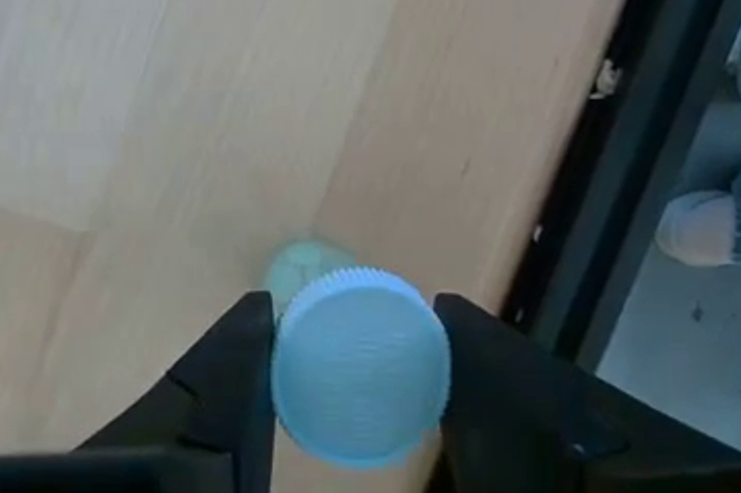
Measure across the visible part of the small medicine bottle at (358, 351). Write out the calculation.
True size ≈ 2.8 cm
Endpoints: (353, 261), (366, 469)
Size in the image = √((366 - 353)² + (469 - 261)²) = 208 px
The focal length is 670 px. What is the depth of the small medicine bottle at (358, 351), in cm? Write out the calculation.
Depth = focal length × true size / size in the image = 670 × 2.8 / 208 = 9.0 cm
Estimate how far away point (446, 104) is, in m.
0.154
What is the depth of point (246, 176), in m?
0.152
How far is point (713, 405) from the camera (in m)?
1.115
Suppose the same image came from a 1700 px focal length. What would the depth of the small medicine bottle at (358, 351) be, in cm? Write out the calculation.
Depth = focal length × true size / size in the image = 1700 × 2.8 / 208 = 22.9 cm
